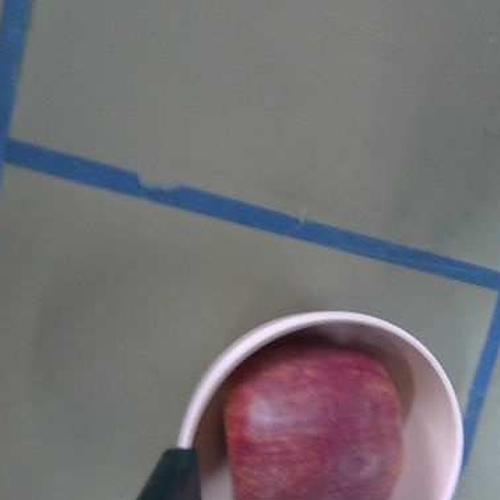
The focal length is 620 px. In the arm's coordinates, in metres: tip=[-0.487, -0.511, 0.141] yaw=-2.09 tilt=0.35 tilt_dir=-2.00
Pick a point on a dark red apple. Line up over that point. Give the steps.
Dark red apple: at (311, 416)
Going straight down, the gripper lands at: (304, 385)
Gap right in the image ~ 0.001 m
Gap up in the image ~ -0.011 m
Image right, in the arm's axes = (cos(yaw), sin(yaw)) = (cos(-2.09), sin(-2.09)) = (-0.496, -0.868)
Image up, in the arm's axes = (-sin(yaw), cos(yaw)) = (0.868, -0.496)
Move = gap right * image right + gap up * image up = 0.001 * (-0.496, -0.868) + (-0.011) * (0.868, -0.496) = (-0.010, 0.005) m
Target = tip + move = (-0.487, -0.511) + (-0.010, 0.005) = (-0.497, -0.506) m
Length of the move = sqrt((-0.010)**2 + 0.005**2) = 0.011 m
Lined up to begin with (within 0.02 m)? 0.011 < 0.02, so yes
